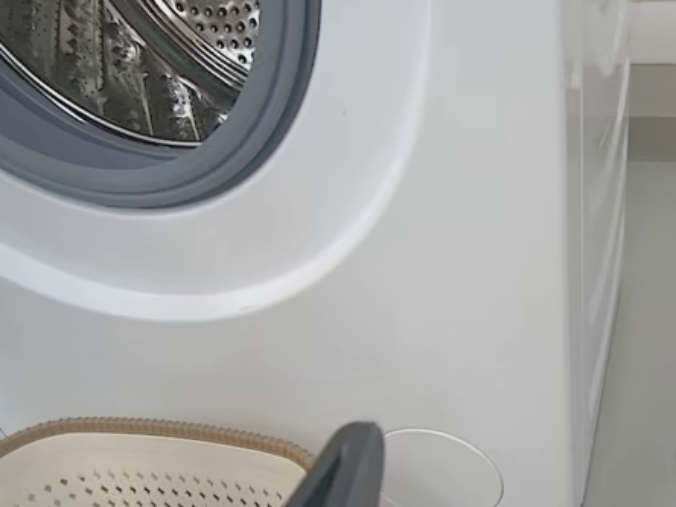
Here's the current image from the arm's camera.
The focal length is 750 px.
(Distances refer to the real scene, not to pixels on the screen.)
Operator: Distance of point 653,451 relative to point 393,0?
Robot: 44.6 cm
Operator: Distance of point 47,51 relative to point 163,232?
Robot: 17.5 cm
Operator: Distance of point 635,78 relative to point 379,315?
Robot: 82.0 cm
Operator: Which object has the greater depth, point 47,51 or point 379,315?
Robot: point 47,51
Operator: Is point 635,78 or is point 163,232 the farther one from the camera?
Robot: point 635,78
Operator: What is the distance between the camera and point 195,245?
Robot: 52.0 cm
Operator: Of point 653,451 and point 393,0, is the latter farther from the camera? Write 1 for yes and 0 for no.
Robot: 0
